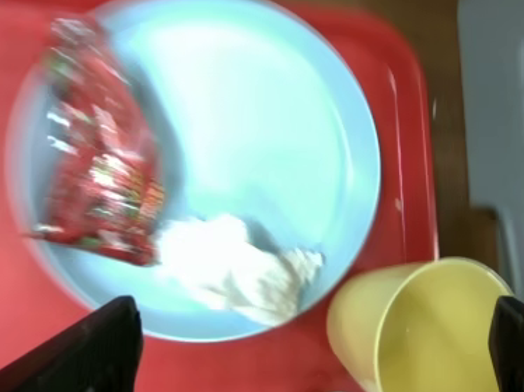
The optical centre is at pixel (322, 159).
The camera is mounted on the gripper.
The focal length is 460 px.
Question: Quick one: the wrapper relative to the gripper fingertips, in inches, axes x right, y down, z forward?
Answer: (-4.1, -0.7, 5.0)

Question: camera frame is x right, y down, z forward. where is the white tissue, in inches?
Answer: (-1.4, 2.2, 8.4)

